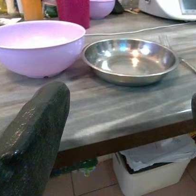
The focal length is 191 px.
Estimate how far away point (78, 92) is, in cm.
26.7
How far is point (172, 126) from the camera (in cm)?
24.4
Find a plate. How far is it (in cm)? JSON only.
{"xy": [130, 61], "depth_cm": 34.9}
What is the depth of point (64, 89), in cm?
9.2
